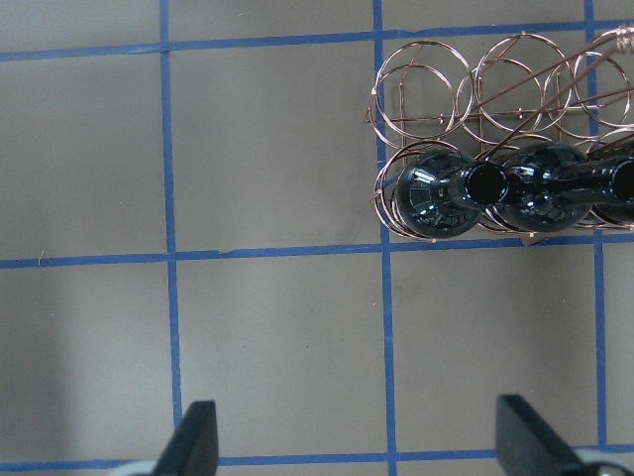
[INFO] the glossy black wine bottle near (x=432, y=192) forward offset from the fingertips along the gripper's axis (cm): 18.4
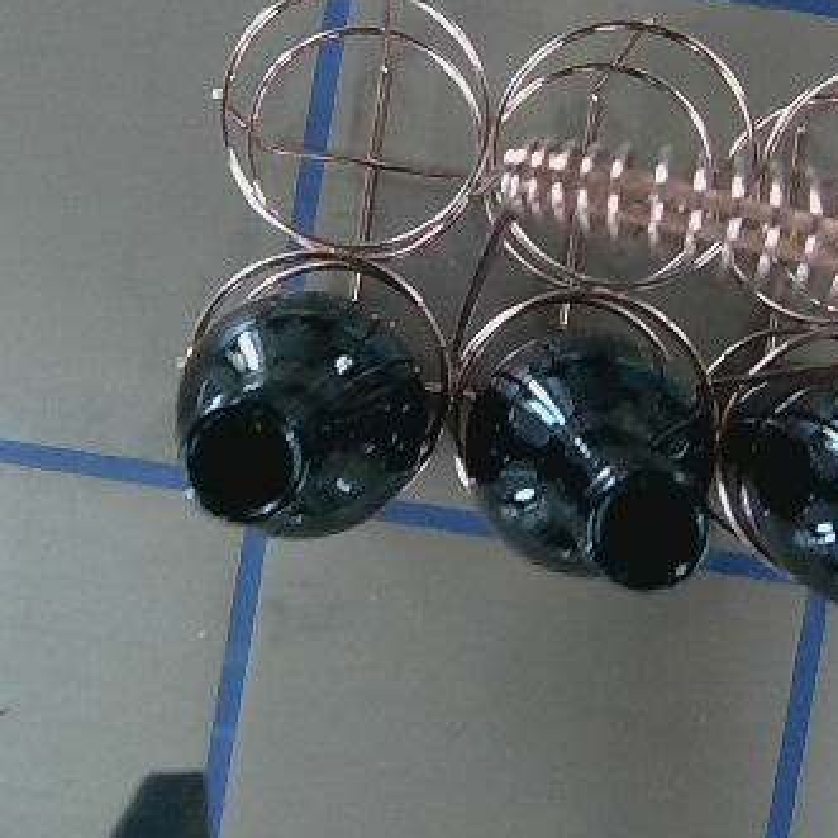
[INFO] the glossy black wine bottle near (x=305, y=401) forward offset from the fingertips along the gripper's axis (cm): 9.4
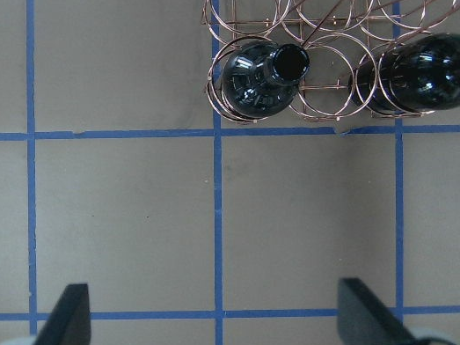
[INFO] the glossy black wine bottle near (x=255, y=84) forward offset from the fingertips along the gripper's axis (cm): 19.8
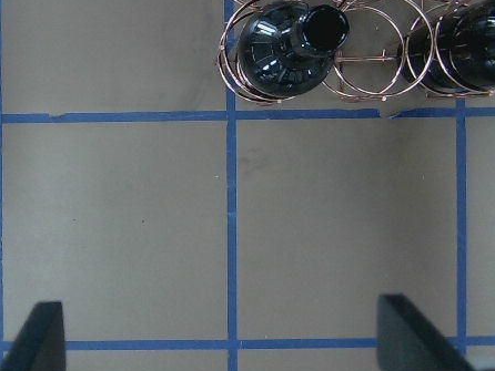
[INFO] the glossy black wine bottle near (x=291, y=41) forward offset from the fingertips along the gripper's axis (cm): 15.4
